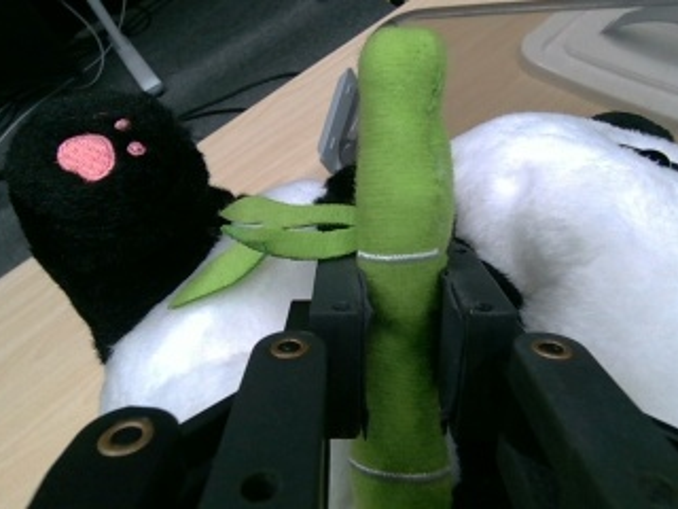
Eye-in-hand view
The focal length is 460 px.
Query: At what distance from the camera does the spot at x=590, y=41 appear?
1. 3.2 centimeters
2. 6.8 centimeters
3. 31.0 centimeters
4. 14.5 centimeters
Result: 3
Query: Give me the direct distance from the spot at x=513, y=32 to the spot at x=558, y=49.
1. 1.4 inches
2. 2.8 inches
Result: 1
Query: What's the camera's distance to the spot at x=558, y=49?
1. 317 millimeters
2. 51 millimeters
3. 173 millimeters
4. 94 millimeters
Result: 1
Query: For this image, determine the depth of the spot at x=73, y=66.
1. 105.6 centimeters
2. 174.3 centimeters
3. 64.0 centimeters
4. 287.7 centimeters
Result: 2
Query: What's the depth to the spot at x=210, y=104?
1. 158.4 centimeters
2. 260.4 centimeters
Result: 1
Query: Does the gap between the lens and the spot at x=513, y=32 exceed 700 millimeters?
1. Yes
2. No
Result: 2
